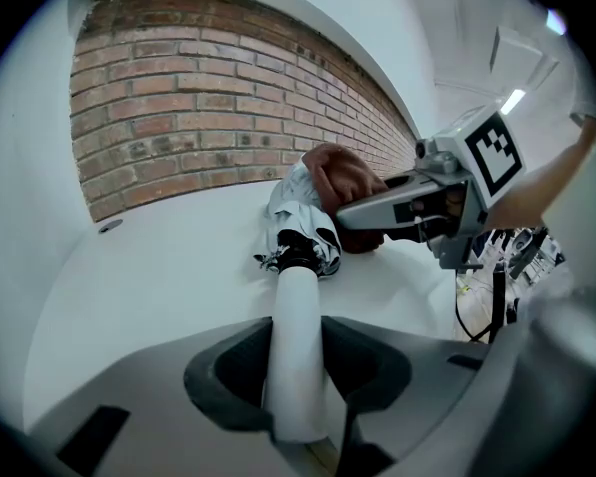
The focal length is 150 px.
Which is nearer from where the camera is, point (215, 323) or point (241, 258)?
point (215, 323)

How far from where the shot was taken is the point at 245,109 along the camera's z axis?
1.288ft

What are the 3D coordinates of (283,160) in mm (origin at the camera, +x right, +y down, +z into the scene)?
(-59, -322, 584)

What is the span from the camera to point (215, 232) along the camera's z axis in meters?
0.229

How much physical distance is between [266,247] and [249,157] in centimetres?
48.3

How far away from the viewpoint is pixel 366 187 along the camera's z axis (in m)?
0.149

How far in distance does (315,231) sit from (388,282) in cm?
11.9

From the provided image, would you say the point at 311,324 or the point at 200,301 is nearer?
the point at 311,324

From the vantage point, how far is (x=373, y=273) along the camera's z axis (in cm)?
17.7

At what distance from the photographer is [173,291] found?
0.411 feet

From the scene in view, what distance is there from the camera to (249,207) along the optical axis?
328mm

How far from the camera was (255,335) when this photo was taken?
0.073 m

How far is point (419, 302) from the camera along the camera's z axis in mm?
139

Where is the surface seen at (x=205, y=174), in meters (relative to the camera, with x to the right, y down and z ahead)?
(-0.287, -0.202, 0.409)

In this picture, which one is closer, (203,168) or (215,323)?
(215,323)

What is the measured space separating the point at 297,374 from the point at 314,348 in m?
0.018

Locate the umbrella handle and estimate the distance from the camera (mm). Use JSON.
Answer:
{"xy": [297, 354], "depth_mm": 72}

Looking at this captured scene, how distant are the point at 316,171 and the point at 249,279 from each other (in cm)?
13.8
